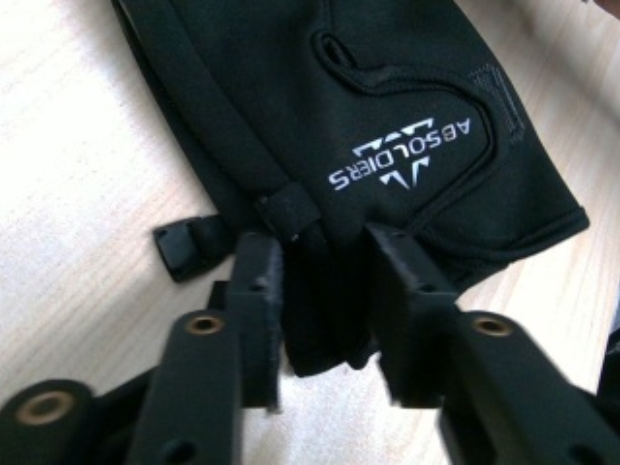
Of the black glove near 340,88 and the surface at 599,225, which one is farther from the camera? Between the surface at 599,225 and the black glove near 340,88, the one lying at greater depth is the surface at 599,225.
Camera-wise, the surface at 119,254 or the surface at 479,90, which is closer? In the comparison between the surface at 119,254 and the surface at 479,90, the closer to the camera is the surface at 119,254.
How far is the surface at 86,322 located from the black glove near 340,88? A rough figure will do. The direct distance between the surface at 86,322 and the black glove near 340,88 works out to 0.09 m.
